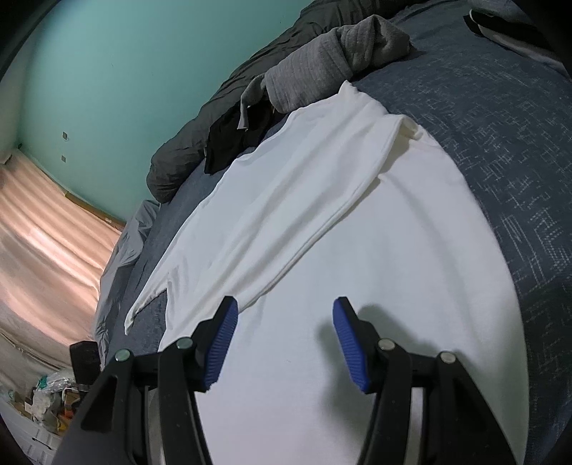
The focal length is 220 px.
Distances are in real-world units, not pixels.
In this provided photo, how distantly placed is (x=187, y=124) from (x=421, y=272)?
122.2 centimetres

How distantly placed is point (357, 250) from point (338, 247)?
2.0 cm

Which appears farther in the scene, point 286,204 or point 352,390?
point 286,204

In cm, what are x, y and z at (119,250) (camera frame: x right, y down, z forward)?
(-123.4, 3.6, 130.8)

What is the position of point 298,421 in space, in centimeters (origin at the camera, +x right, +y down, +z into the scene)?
(1.0, 13.0, 12.5)

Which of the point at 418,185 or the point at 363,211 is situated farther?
the point at 363,211

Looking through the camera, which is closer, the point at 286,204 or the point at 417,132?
the point at 417,132

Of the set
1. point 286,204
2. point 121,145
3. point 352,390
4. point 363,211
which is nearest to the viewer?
point 352,390

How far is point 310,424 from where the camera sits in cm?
11.7

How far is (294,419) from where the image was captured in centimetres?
12.8

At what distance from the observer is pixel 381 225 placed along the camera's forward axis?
159 millimetres

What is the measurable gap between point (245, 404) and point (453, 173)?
0.865 ft

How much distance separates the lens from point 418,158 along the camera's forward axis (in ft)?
0.498

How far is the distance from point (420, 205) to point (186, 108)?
1.310 metres

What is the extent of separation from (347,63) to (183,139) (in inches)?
35.86

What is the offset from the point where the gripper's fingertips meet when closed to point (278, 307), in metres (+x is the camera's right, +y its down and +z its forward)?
(-0.007, 0.021, 0.071)

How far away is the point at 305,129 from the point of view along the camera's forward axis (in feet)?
1.140

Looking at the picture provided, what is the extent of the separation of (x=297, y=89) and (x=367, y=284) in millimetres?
428

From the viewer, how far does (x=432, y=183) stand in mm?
135

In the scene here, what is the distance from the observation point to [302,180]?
262 millimetres

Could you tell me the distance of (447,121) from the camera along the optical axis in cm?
14.5

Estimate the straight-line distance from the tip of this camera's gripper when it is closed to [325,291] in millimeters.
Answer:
52

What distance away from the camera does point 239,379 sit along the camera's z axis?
0.189m

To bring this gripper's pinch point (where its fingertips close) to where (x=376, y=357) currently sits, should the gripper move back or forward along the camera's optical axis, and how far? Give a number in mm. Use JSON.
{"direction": "back", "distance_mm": 55}

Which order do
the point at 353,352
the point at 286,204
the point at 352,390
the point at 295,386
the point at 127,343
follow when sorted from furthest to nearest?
the point at 127,343
the point at 286,204
the point at 295,386
the point at 352,390
the point at 353,352

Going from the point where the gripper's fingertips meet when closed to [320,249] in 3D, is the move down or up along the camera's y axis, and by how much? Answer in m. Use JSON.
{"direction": "up", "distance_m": 0.034}

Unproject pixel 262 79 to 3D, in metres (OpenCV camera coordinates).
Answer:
(-0.057, -0.434, 0.450)
